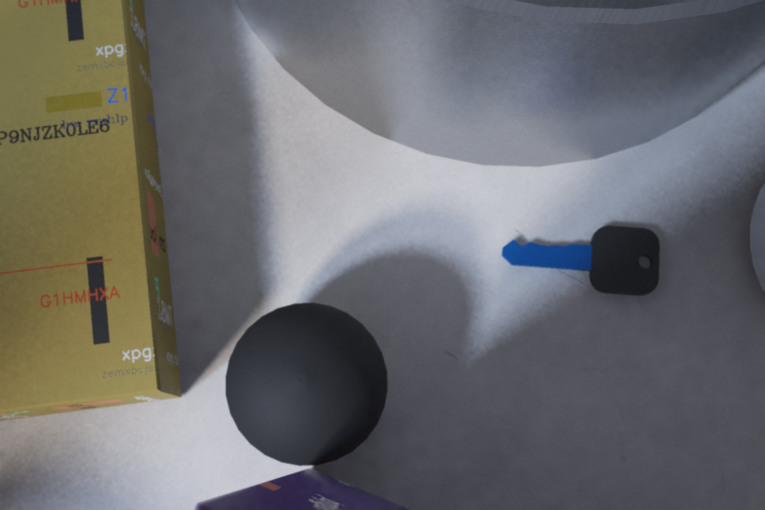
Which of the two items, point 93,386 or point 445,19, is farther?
point 93,386

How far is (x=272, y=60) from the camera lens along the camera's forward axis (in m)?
0.321

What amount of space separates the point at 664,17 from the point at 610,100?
5.1 cm

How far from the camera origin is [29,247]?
277 mm

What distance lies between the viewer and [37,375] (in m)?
0.272

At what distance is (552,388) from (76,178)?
0.471ft

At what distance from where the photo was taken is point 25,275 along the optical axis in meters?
0.276

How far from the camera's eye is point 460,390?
30.4 centimetres

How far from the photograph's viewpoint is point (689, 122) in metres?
0.319

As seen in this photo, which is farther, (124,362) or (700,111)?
(700,111)

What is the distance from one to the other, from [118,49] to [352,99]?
0.064 m

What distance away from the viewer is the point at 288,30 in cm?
27.6

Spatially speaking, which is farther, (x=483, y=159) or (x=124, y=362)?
(x=483, y=159)

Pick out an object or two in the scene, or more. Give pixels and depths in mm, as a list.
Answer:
- ball (306, 384): 261 mm

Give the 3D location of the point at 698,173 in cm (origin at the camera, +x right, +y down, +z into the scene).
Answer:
(9.4, -2.4, 31.6)

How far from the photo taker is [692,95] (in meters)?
0.270

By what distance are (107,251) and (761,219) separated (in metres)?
0.179

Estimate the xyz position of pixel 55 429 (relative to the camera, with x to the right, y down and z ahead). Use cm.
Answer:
(-9.2, 4.9, 30.0)
